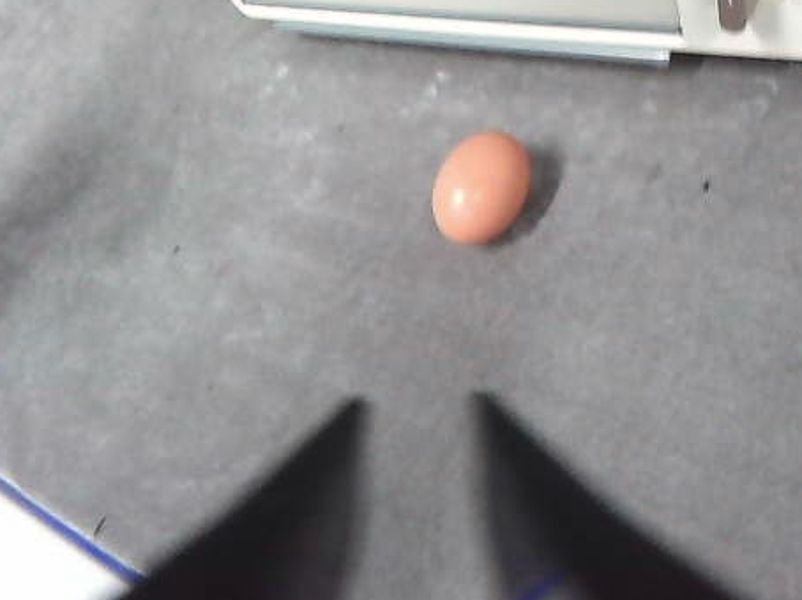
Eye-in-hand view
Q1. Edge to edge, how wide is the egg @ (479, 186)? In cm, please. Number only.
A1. 4.5

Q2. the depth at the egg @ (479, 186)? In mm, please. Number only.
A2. 363

